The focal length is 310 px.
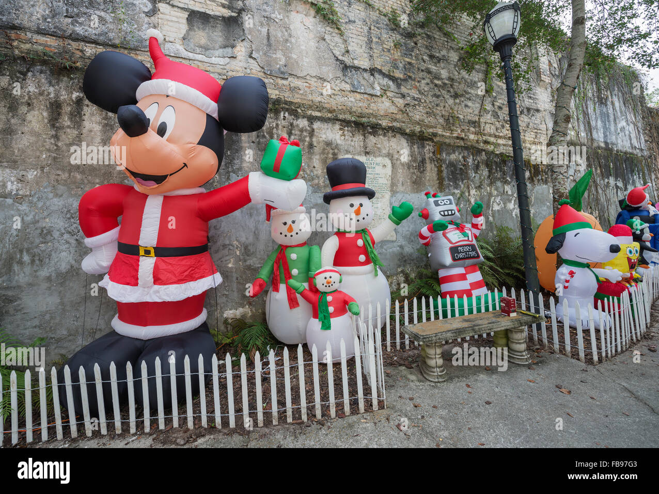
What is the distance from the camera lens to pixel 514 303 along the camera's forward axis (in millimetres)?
3841

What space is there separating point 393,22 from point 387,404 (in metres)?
6.72

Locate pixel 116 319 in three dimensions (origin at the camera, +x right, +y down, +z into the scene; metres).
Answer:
(-2.19, 0.74, 3.21)

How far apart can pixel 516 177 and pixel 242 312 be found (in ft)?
14.1

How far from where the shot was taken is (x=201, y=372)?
266 centimetres

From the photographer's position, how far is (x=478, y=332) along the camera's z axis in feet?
11.4

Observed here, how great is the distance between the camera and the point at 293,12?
5.17m

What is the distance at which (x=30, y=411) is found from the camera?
2.47 m

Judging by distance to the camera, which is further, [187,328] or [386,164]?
[386,164]

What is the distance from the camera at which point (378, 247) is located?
5.58m

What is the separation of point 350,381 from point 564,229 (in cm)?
374

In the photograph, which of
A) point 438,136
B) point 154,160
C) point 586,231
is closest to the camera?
point 154,160

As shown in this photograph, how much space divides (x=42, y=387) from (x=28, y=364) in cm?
141

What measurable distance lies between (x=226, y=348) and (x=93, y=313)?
1.63 metres

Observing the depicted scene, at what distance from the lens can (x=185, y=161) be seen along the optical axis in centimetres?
298

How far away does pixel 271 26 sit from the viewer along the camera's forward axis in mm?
4974

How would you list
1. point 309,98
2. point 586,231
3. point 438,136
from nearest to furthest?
point 586,231 < point 309,98 < point 438,136

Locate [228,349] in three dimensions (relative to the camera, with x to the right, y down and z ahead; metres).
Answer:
(-1.35, 1.36, 4.17)

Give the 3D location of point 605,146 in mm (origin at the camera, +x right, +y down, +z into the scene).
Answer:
(8935, -3268, 10262)

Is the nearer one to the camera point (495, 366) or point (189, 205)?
point (189, 205)

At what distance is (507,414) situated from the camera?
9.34 feet

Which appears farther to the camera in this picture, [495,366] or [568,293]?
[568,293]

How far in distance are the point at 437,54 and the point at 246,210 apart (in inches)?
215
